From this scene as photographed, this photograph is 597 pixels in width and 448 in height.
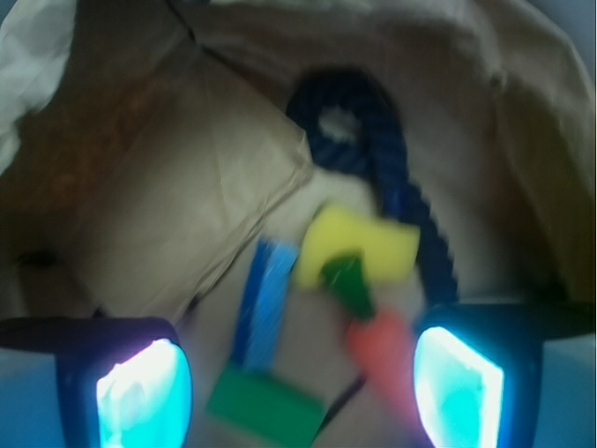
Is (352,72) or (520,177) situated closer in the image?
(520,177)

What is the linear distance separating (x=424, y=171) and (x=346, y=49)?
0.075m

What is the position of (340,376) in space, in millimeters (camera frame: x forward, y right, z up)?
(169, 31, -82)

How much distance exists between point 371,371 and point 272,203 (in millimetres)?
97

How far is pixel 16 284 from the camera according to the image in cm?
17.9

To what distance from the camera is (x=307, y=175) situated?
168 millimetres

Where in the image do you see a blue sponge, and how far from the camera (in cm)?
[266, 299], 14.7 cm

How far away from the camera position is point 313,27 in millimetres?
124

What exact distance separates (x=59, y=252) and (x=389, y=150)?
194 millimetres

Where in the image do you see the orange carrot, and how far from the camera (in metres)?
[381,359], 0.139 metres

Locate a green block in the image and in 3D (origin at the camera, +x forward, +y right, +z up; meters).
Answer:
[266, 406], at (0.161, -0.009, -0.095)

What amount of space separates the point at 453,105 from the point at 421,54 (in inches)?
1.12

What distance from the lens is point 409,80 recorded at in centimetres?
13.0

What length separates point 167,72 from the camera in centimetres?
16.6

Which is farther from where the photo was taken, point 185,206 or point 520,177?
point 185,206

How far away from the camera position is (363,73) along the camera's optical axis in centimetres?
14.0

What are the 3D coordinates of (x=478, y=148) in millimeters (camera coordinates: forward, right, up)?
(139, 91, 37)

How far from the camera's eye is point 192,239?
0.173m

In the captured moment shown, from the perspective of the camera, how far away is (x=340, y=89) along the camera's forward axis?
14.4cm
